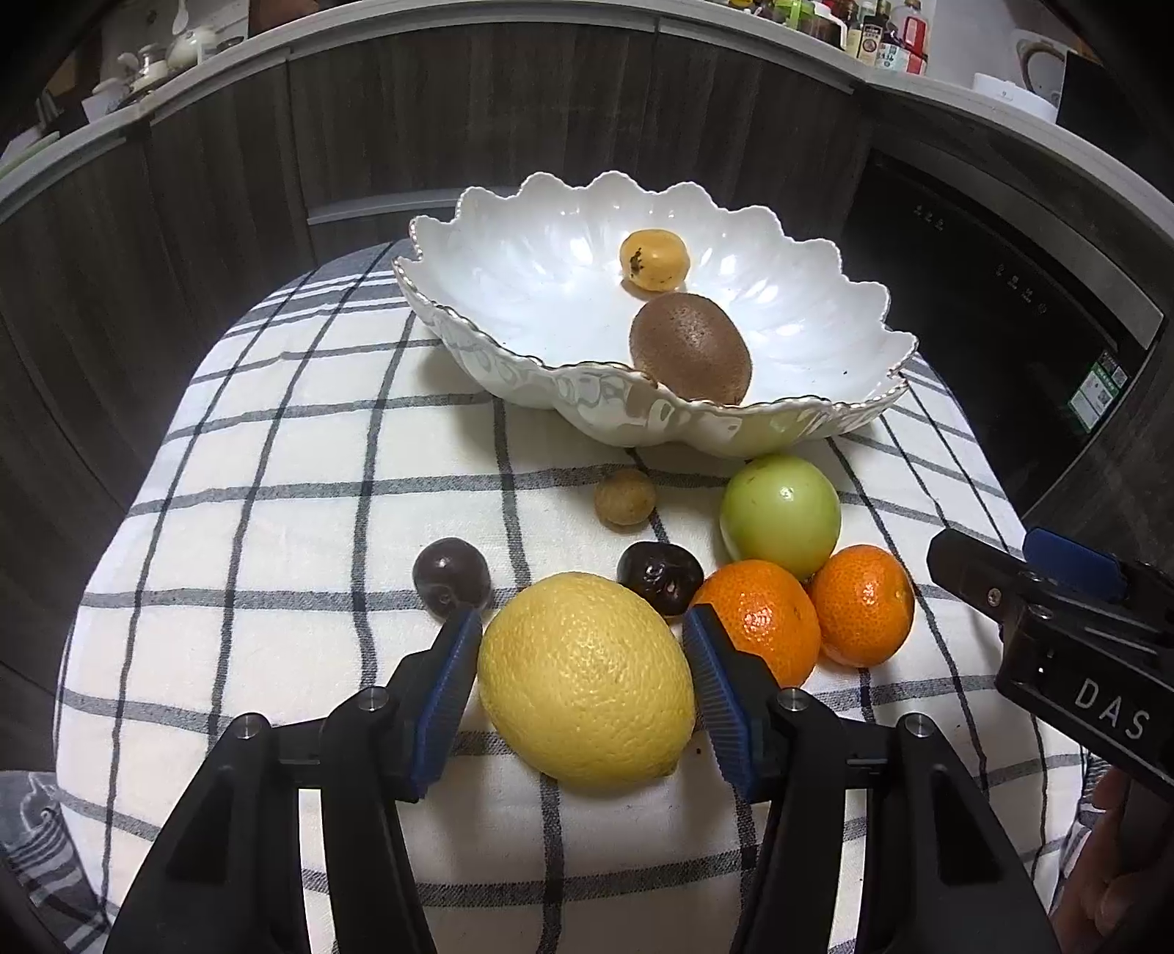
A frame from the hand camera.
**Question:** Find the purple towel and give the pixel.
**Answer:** Not in the image

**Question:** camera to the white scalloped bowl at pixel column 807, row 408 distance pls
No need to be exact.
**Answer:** 0.13 m

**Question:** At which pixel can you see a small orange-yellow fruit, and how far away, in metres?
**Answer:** column 654, row 259, 0.26 m

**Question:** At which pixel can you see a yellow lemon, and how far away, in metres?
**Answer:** column 587, row 682, 0.09 m

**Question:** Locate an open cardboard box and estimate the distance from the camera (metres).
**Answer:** No open cardboard box visible

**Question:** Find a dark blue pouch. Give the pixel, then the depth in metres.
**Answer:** Not found

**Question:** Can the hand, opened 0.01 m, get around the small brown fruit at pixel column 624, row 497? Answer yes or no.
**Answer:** No

